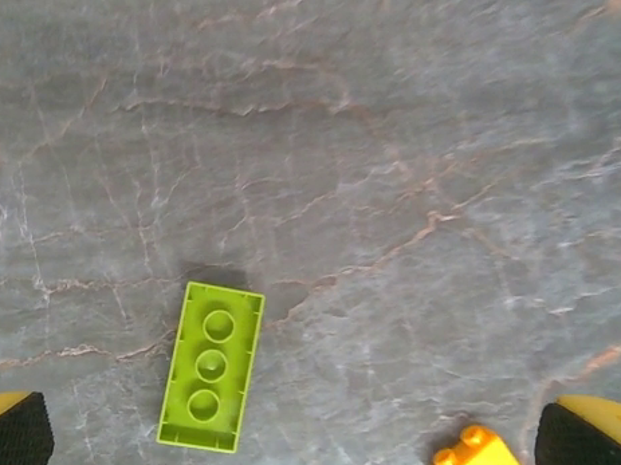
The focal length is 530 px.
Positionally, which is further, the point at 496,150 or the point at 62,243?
the point at 496,150

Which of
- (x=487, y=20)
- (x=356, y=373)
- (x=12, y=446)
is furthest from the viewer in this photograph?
(x=487, y=20)

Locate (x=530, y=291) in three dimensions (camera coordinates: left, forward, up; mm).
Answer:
(-103, 252, -28)

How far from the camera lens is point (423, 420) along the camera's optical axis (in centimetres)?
23.8

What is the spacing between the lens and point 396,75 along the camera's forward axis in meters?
0.246

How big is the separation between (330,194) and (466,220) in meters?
0.065

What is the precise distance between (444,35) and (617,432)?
0.705 feet

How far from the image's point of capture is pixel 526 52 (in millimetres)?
260

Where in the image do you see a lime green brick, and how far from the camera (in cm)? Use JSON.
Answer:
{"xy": [211, 366], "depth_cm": 21.4}

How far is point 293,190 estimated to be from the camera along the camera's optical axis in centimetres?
23.3

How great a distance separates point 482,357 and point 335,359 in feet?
0.225

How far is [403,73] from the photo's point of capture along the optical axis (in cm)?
24.7

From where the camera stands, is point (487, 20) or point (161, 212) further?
point (487, 20)

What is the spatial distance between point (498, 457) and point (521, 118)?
0.508 ft

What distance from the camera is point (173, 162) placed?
0.736ft

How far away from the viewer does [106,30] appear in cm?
22.3

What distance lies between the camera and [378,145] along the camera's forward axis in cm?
24.2

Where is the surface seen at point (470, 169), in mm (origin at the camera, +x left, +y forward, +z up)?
(-75, 250, 30)
